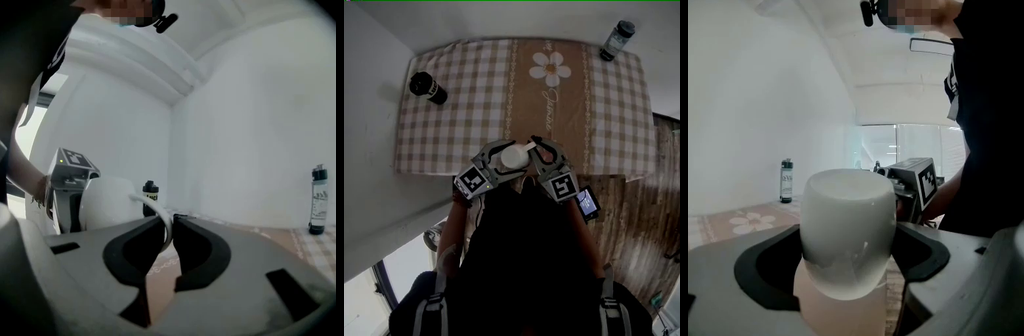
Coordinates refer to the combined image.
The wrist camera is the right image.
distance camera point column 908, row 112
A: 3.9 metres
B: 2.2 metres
B

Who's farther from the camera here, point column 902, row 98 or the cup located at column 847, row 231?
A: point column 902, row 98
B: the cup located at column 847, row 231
A

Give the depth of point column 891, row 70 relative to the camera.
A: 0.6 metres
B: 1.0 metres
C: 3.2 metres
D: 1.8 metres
D

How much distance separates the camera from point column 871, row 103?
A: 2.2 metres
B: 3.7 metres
A

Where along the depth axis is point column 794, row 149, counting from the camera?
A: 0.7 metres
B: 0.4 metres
A

